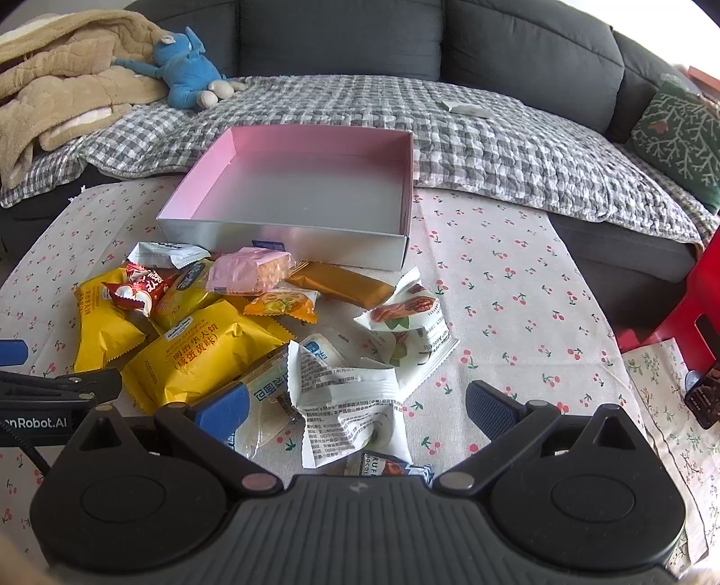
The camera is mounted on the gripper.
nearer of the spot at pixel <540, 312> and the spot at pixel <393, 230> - The spot at pixel <540, 312>
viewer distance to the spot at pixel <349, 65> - 71.6 cm
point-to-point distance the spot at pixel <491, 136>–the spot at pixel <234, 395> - 49.2 cm
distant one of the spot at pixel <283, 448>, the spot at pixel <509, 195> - The spot at pixel <509, 195>
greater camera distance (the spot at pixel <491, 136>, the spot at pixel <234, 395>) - The spot at pixel <491, 136>
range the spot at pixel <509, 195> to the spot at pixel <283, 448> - 41.8 cm
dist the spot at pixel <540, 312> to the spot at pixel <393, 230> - 17.0 cm
